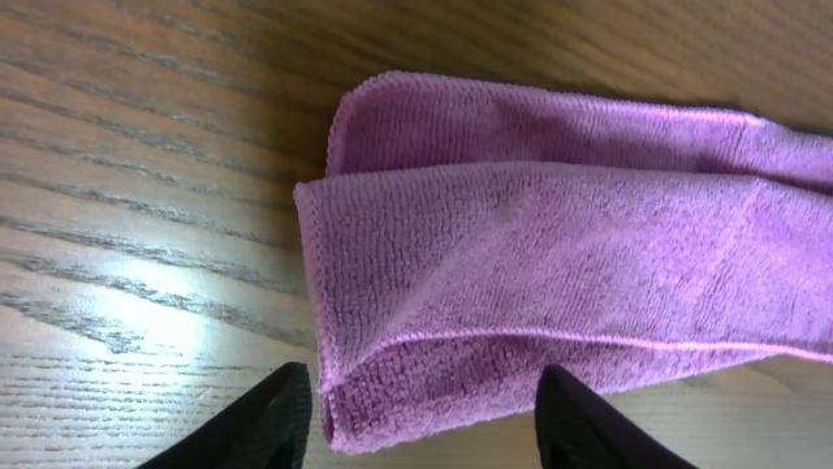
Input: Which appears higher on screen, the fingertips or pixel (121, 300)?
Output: Pixel (121, 300).
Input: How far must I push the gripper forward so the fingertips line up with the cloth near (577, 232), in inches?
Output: 2.4 inches.
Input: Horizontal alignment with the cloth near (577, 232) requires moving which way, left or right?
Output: Right.
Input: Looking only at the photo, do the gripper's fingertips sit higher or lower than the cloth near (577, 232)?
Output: Lower.
